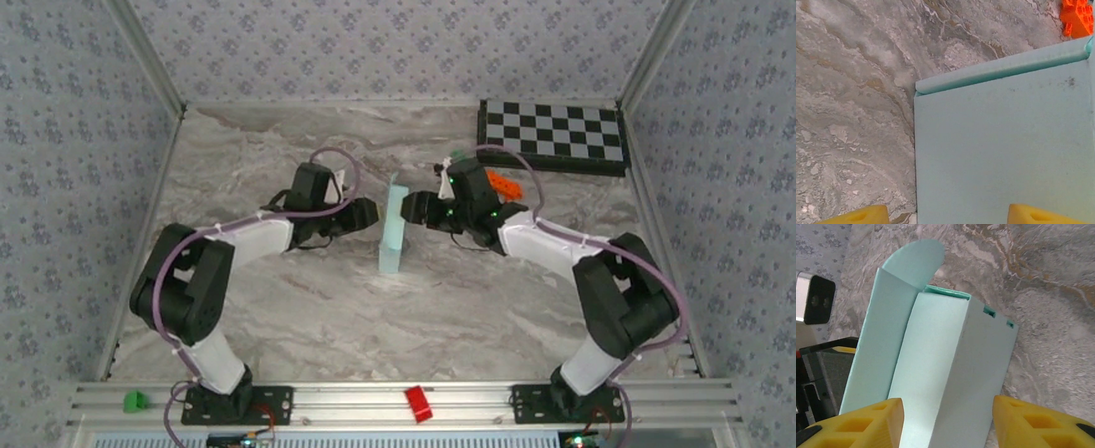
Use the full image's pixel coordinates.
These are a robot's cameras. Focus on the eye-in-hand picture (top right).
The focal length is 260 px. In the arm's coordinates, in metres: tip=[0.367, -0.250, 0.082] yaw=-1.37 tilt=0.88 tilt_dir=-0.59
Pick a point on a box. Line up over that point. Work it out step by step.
Box: at (1006, 155)
Spot straight below the gripper: (872, 197)
Gap right in the image ~ 0.025 m
Gap up in the image ~ 0.023 m
Image right, in the arm's axes = (cos(yaw), sin(yaw)) = (cos(-1.37), sin(-1.37)) = (0.199, -0.980)
Image up, in the arm's axes = (-sin(yaw), cos(yaw)) = (0.980, 0.199)
Move = gap right * image right + gap up * image up = 0.025 * (0.199, -0.980) + 0.023 * (0.980, 0.199) = (0.028, -0.020) m
Goal = tip + move = (0.367, -0.250) + (0.028, -0.020) = (0.395, -0.270) m
Length of the move = sqrt(0.028**2 + (-0.020)**2) = 0.034 m
Lined up before the move (within 0.02 m)? 0.034 >= 0.02, so no
